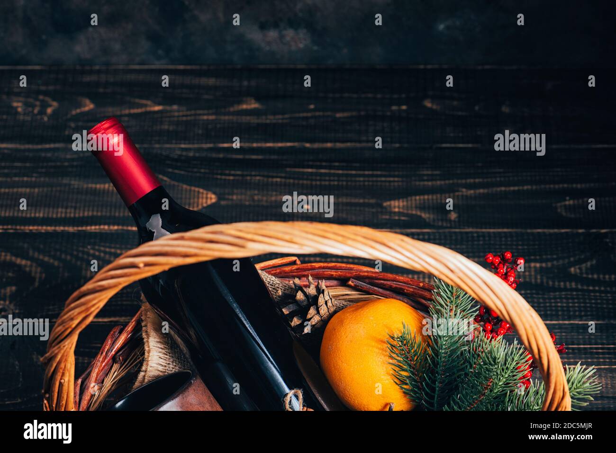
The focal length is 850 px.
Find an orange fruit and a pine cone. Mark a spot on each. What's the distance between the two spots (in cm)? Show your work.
Orange fruit: at (366, 353), depth ~ 59.4 cm
Pine cone: at (310, 307), depth ~ 66.1 cm
Gap in the image plane ~ 4.7 cm
Depth gap = 66.1 - 59.4 = 6.7 cm
Straight-line distance = sqrt(gap in the image plane**2 + depth gap**2) = sqrt(4.7**2 + 6.7**2) = 8.2 cm
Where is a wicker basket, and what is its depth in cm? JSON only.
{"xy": [297, 244], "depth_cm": 51.3}
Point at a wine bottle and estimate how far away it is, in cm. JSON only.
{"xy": [205, 292], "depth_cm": 63.7}
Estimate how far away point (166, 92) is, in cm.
92.9
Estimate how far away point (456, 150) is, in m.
0.889
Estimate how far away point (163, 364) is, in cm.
64.8
